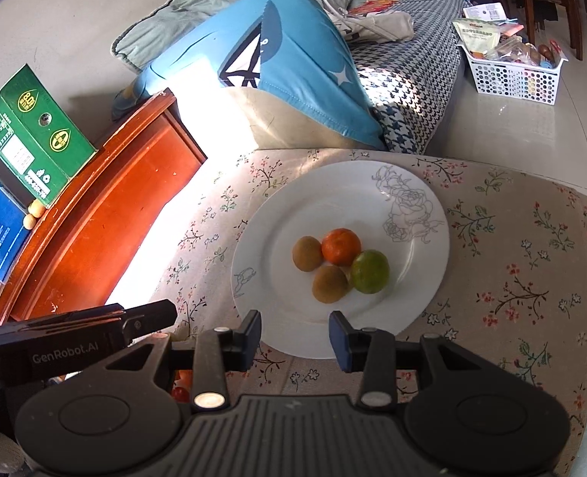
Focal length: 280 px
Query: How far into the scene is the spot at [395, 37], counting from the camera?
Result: Seen from the camera, the spot at [395, 37] lies at a depth of 17.5 in.
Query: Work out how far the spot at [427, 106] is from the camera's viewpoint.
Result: The scene depth at the spot at [427, 106] is 19.8 in.
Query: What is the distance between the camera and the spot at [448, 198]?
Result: The estimated depth of the spot at [448, 198] from the camera is 9.1 in.
